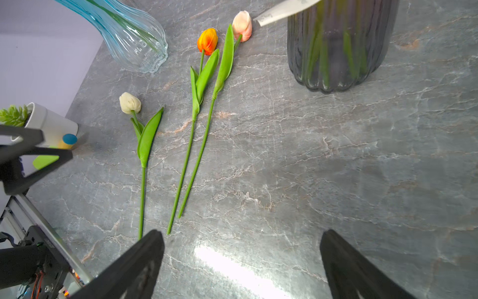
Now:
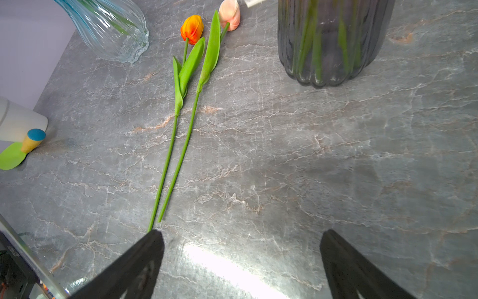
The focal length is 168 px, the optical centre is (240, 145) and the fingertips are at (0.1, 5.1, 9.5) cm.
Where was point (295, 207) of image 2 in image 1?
[305, 205]
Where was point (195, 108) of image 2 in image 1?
[211, 114]
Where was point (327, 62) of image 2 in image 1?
[334, 70]
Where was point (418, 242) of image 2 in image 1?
[425, 238]
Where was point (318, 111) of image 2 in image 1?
[326, 115]
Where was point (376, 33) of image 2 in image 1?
[379, 42]
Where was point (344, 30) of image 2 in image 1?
[349, 40]
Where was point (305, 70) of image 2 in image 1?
[313, 77]
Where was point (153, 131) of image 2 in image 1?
[172, 135]
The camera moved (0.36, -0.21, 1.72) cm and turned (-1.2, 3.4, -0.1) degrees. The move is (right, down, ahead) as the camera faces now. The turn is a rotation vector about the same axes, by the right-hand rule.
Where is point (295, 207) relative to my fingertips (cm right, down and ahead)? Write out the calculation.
Match in image 1: (305, 205)
Lens distortion: small
Corrected for the turn = (305, 205) rotated by (1.2, -3.4, 0.1) degrees = (293, 200)
Shift in y = 200 − 207 = -7 px, too small to triangulate
Estimated depth ≈ 17.4 cm
Right of the camera ≈ 5.7 cm
Down from the camera ≈ 6.0 cm
From the fingertips = (right, down, depth) − fingertips = (5.7, 6.0, 17.4) − (0.1, 5.1, 9.5) = (5.6, 0.9, 7.9) cm
Would closing now pinch that exact spot? no
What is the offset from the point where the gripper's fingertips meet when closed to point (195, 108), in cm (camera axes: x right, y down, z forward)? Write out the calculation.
Match in image 1: (211, 114)
Lens distortion: small
Corrected for the turn = (211, 114) rotated by (1.2, -3.4, 0.1) degrees = (201, 110)
Shift in x = 201 − 195 = 6 px, too small to triangulate
Estimated depth ≈ 24.8 cm
Right of the camera ≈ -6.6 cm
Down from the camera ≈ -5.1 cm
From the fingertips = (right, down, depth) − fingertips = (-6.6, -5.1, 24.8) − (0.1, 5.1, 9.5) = (-6.7, -10.2, 15.3) cm
Would closing now pinch that exact spot? no
